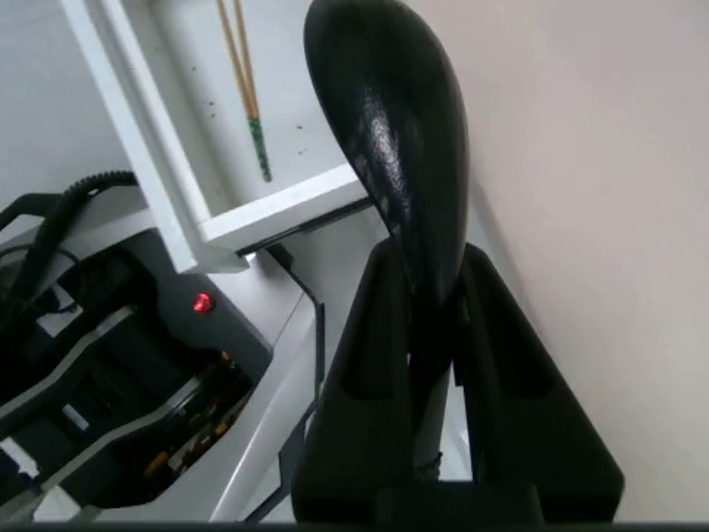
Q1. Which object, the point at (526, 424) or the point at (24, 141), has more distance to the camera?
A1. the point at (24, 141)

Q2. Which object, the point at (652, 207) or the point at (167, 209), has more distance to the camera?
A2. the point at (167, 209)

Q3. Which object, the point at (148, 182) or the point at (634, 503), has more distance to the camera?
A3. the point at (148, 182)

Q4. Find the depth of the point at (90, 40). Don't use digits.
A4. four hundred seven millimetres

